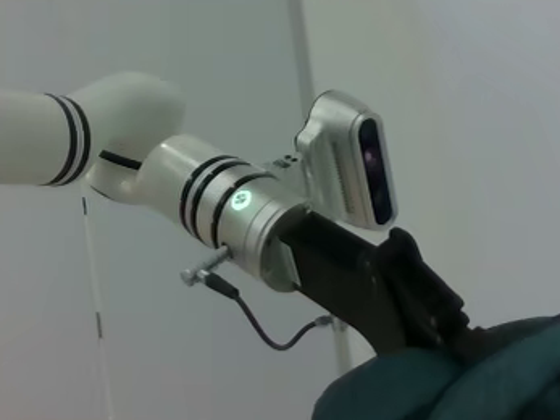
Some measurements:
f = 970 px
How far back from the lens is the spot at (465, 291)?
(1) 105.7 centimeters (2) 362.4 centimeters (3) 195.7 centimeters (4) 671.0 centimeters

(1) 105.7 centimeters

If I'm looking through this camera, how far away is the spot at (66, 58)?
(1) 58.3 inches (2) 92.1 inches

(1) 58.3 inches

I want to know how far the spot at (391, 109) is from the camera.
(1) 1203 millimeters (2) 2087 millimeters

(1) 1203 millimeters

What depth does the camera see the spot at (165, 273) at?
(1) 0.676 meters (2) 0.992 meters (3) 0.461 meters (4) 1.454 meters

(4) 1.454 meters

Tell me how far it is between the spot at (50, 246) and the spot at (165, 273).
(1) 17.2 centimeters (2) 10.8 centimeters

(1) 17.2 centimeters

